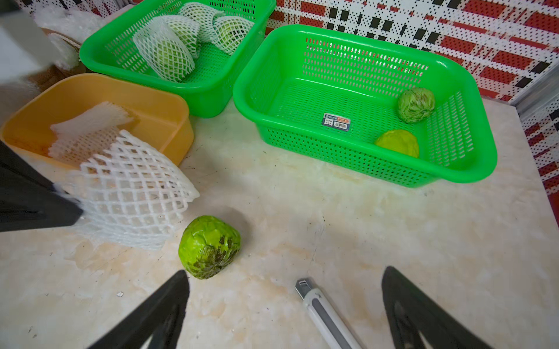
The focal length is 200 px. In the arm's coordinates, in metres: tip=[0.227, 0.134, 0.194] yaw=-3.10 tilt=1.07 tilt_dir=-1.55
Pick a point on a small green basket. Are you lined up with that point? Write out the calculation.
Small green basket: at (315, 71)
Where the gripper would land if it went straight down: (274, 304)
Offset right in the picture ≈ 0.079 m
Offset up in the picture ≈ 0.417 m
Picture right, in the arm's axes = (cos(yaw), sin(yaw)) = (cos(-3.10), sin(-3.10)) = (-0.999, -0.042)
Picture up, in the arm's axes = (-sin(yaw), cos(yaw)) = (0.042, -0.999)
Move = offset right × picture right + offset up × picture up = 0.079 × (-0.999, -0.042) + 0.417 × (0.042, -0.999) = (-0.061, -0.420) m
Target = tip + move = (0.227, 0.134) + (-0.061, -0.420) = (0.166, -0.286) m
Length of the move = √((-0.061)² + (-0.420)²) = 0.424 m
Lined up (within 0.02 m)? 0.424 ≥ 0.02, so no
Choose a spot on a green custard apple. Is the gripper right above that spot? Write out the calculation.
Green custard apple: at (210, 241)
Where the gripper would land if it went straight down: (274, 304)
Offset right in the picture ≈ -0.075 m
Offset up in the picture ≈ 0.052 m
Picture right, in the arm's axes = (cos(yaw), sin(yaw)) = (cos(-3.10), sin(-3.10)) = (-0.999, -0.042)
Picture up, in the arm's axes = (-sin(yaw), cos(yaw)) = (0.042, -0.999)
Move = offset right × picture right + offset up × picture up = -0.075 × (-0.999, -0.042) + 0.052 × (0.042, -0.999) = (0.077, -0.049) m
Target = tip + move = (0.227, 0.134) + (0.077, -0.049) = (0.304, 0.085) m
Length of the move = √(0.077² + (-0.049)²) = 0.091 m
Lined up (within 0.02 m)? 0.091 ≥ 0.02, so no
